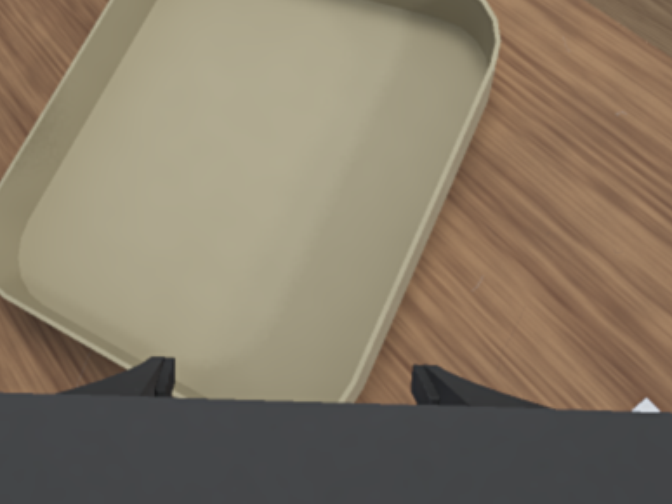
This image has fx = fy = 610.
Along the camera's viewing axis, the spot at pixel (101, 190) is 39.3 cm out.
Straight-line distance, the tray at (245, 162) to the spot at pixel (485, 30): 16.3 cm.
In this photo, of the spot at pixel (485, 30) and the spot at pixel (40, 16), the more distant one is the spot at pixel (40, 16).
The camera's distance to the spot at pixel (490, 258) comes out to 35.4 cm.
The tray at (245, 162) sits 38.4 cm from the camera.
